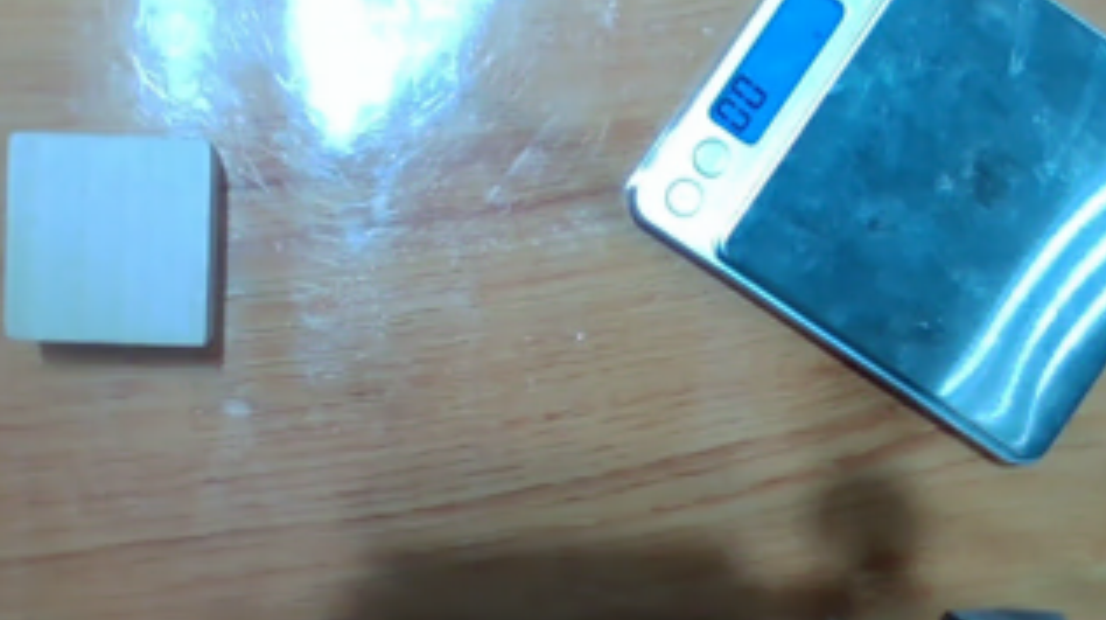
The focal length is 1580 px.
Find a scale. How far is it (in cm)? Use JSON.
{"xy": [932, 169], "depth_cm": 40.9}
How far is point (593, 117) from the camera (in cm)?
42.4
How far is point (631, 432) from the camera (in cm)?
42.6
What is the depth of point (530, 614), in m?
0.427
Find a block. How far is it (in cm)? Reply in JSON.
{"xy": [113, 194], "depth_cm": 37.8}
